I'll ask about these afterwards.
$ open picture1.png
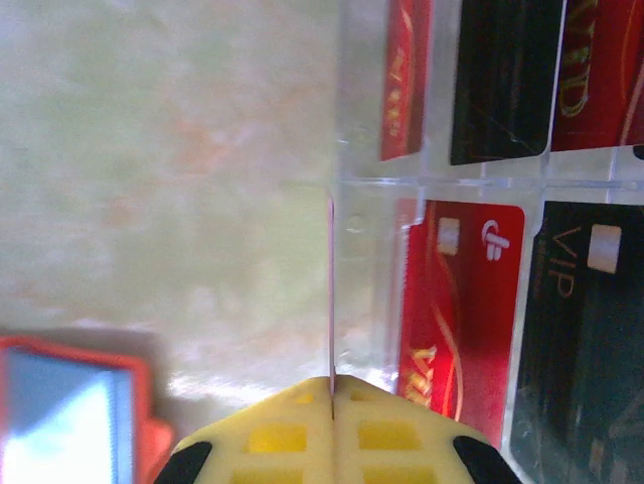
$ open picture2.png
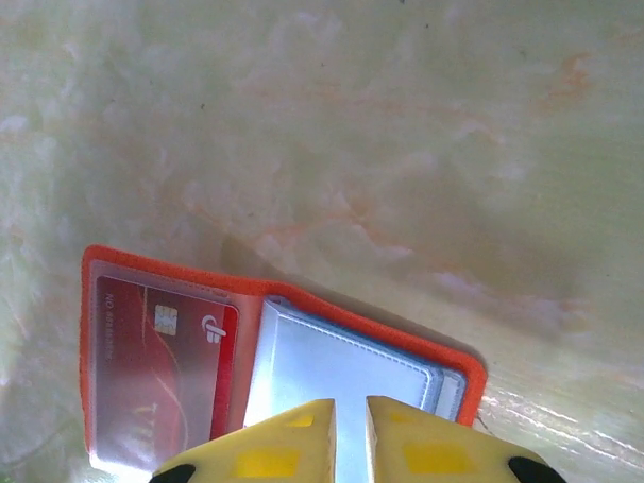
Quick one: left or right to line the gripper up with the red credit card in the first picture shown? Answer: right
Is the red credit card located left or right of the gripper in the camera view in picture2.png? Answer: left
